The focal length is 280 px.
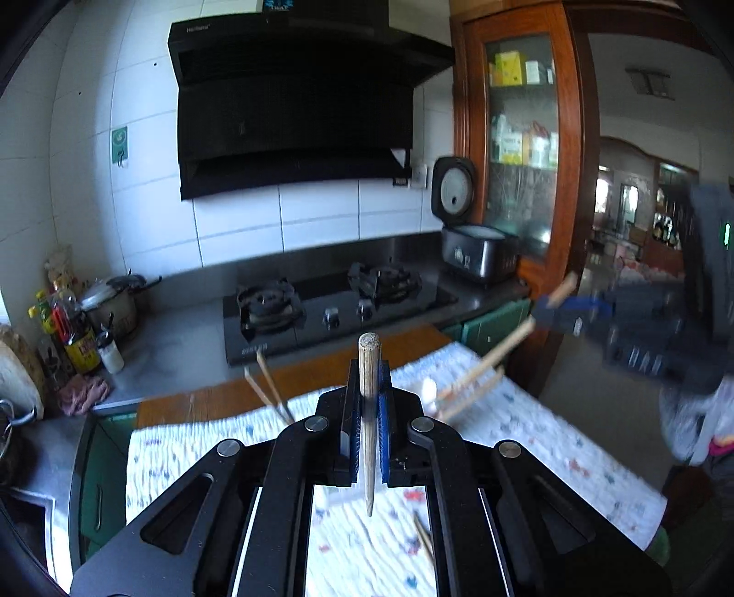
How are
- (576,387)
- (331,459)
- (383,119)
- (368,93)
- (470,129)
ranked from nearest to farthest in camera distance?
(331,459)
(368,93)
(383,119)
(470,129)
(576,387)

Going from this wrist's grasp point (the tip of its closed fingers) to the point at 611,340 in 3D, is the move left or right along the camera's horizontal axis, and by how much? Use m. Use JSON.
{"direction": "right", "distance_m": 0.135}

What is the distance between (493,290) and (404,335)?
0.49 meters

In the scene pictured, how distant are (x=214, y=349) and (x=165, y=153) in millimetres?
709

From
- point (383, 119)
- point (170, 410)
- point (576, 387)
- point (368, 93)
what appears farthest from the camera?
point (576, 387)

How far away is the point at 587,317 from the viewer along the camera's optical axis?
0.14 meters

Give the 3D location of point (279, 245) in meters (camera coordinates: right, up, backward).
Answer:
(-0.357, 0.200, -1.058)

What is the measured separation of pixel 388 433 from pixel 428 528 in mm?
346

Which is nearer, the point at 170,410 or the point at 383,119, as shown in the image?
the point at 170,410

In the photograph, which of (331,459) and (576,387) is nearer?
(331,459)

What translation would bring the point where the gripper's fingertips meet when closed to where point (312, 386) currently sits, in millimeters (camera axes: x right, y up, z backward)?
(-120, -153, -432)

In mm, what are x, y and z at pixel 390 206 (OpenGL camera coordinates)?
(90, 403, -1218)

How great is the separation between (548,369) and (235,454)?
159.0 cm

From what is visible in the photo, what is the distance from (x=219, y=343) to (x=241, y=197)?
21.09 inches

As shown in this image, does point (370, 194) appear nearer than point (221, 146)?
No

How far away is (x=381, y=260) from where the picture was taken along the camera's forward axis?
1269 mm

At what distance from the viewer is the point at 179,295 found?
0.90 meters

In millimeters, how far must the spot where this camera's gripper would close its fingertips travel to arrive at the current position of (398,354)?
548

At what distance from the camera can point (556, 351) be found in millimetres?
1218

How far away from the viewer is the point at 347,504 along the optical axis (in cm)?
32.4

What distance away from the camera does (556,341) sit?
1146 mm

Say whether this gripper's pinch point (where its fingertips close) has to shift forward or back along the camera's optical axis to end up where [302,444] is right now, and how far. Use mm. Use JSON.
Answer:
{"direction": "back", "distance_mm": 60}

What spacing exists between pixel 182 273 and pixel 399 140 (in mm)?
989

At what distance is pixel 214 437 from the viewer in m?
0.41

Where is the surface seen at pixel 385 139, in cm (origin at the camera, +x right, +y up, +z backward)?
(5.8, 61.3, -98.6)

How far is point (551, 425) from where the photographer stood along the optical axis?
0.42m

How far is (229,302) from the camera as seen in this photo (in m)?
0.92
